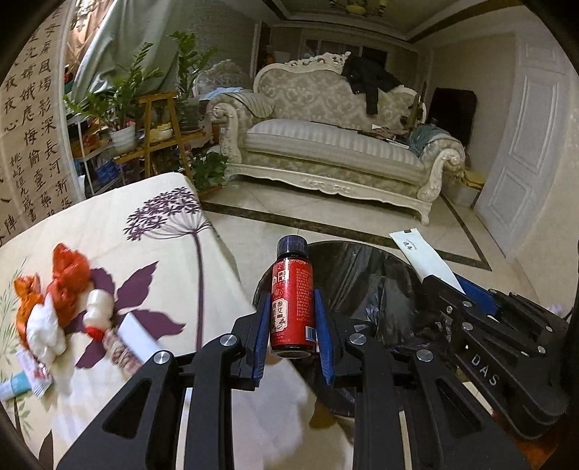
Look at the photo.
is the small red bottle at (291, 304) more distant from the lens than pixel (277, 105)
No
Tell me the distance from the viewpoint to pixel (109, 169). A rough figure will do.
97 cm
How far away does pixel (346, 325) sit from the point where this was shot? A rough figure will do.
9 cm
